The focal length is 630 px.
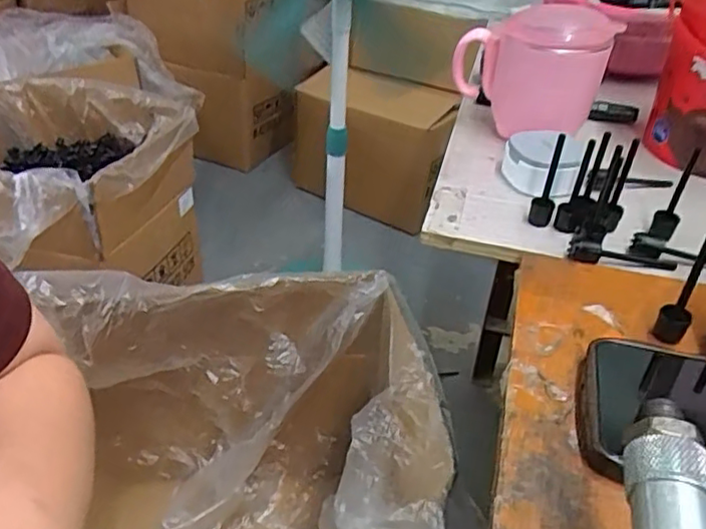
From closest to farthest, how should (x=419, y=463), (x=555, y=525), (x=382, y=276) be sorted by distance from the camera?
(x=555, y=525) < (x=419, y=463) < (x=382, y=276)

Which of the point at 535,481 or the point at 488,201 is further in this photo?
the point at 488,201

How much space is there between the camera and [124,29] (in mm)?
1585

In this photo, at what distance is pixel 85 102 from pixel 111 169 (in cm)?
37.6

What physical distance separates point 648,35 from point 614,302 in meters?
0.343

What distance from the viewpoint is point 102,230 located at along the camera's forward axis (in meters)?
1.019

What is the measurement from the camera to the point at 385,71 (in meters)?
1.694

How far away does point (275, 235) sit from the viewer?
5.616 feet

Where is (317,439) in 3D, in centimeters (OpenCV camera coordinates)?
(-5.4, 26.2, 93.8)

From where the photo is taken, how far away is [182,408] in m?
0.966

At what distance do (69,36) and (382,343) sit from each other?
1.274 m

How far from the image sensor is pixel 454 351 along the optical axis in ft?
4.347

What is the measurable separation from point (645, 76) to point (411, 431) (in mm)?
412

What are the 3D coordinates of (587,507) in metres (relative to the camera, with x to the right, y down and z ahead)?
(0.094, 0.098, 0.261)

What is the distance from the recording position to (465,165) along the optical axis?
1.614 ft

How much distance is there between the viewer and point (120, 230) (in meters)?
1.036

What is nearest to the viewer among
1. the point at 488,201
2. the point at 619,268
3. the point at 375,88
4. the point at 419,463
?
the point at 619,268

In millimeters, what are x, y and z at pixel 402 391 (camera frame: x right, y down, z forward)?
(53, 136, 678)

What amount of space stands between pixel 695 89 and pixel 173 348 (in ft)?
2.023

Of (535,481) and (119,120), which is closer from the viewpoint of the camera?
(535,481)

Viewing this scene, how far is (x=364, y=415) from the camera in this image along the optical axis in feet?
2.247

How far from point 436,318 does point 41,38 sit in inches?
47.78

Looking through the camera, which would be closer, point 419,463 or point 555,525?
point 555,525
